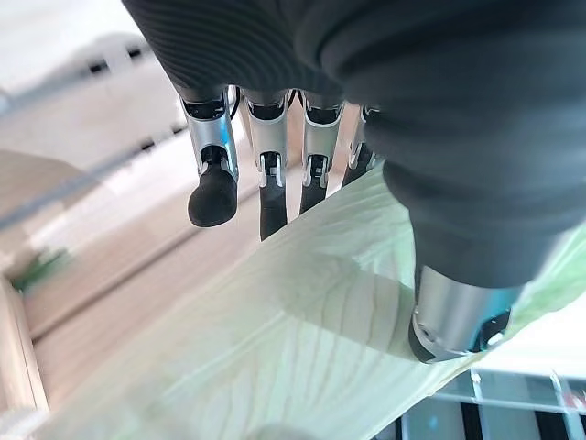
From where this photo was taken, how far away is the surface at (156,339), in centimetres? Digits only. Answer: 12.7
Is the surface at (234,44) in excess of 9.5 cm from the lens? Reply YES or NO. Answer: NO
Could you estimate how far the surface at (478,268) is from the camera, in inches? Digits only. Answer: 2.6
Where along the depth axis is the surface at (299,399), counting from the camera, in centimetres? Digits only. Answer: 11.2
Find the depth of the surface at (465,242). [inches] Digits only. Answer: 2.5
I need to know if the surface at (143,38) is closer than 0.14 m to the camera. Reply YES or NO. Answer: NO
